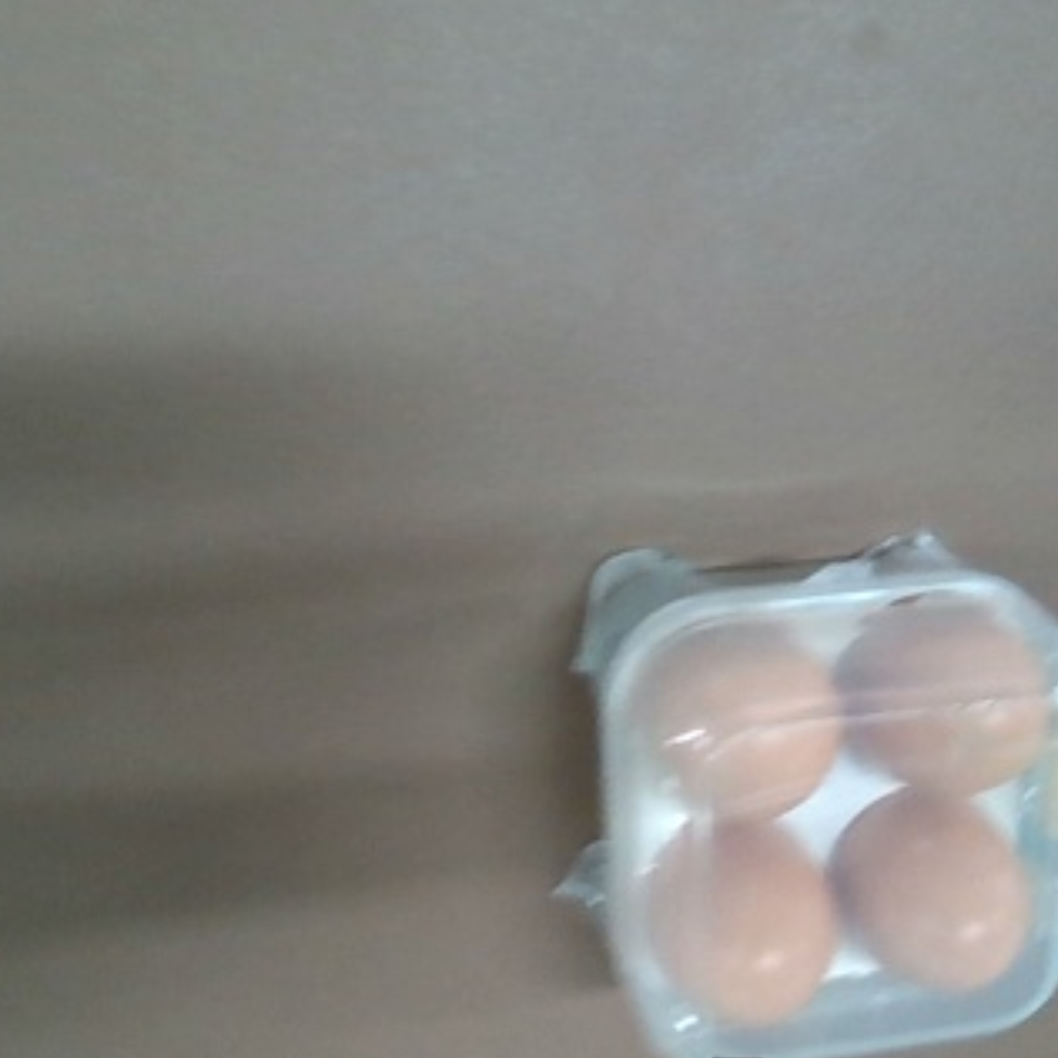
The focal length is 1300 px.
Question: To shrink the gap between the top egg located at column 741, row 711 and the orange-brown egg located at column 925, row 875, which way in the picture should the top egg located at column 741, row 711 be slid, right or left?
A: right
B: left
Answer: A

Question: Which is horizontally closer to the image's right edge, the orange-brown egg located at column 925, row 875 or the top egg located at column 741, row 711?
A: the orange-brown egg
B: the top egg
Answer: A

